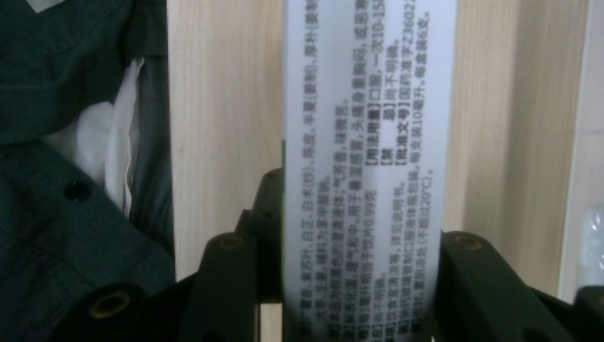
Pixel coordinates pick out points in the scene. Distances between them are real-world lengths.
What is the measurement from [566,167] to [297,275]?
18.5cm

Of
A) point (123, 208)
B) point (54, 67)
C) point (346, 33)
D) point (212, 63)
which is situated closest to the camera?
point (346, 33)

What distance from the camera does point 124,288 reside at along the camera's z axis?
0.062 metres

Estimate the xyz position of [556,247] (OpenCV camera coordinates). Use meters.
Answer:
(0.148, 0.044, 0.177)

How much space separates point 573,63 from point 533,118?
0.033 m

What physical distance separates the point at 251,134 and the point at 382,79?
11.8 cm

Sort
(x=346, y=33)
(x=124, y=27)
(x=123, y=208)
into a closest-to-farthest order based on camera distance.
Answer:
(x=346, y=33) → (x=124, y=27) → (x=123, y=208)

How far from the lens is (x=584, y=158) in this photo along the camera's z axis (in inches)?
6.67

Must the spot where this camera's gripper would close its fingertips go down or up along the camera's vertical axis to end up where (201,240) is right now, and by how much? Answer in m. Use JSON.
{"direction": "down", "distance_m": 0.030}

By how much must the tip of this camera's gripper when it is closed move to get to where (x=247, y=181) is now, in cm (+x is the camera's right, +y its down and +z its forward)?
(-3.8, -0.3, 5.8)

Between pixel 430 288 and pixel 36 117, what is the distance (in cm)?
23.5

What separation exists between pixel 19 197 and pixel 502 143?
305 millimetres

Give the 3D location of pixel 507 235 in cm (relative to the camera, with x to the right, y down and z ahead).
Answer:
(11.8, 3.7, 17.5)

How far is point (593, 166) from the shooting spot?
6.70 inches

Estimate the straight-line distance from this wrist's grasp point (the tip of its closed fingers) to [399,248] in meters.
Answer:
0.052

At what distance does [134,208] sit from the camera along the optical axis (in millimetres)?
245

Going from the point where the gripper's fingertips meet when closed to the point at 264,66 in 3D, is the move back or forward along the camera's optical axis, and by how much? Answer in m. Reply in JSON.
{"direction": "forward", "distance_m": 0.047}

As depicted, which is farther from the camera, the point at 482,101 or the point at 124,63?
the point at 124,63

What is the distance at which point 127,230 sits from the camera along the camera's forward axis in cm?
23.7

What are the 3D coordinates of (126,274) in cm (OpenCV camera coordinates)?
(-14.1, 8.3, 24.8)

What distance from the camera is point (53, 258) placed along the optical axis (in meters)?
0.229

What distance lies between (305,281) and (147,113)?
0.724ft

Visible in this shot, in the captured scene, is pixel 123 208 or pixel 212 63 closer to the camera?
pixel 212 63

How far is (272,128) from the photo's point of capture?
165mm

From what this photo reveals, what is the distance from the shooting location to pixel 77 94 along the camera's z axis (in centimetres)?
20.1

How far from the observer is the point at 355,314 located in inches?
2.48

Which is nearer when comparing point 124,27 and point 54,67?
point 54,67
